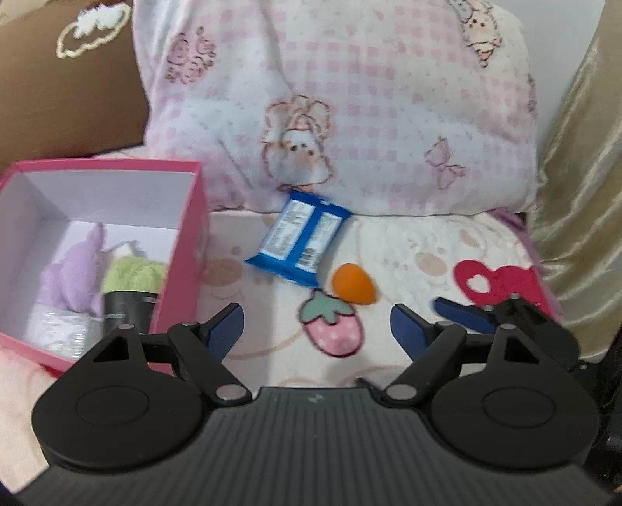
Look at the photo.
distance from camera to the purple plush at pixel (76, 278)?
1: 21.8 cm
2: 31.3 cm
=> 1
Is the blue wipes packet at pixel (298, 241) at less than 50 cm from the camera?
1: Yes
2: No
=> 1
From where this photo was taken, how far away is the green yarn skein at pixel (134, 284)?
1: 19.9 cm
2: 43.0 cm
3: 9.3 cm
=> 1
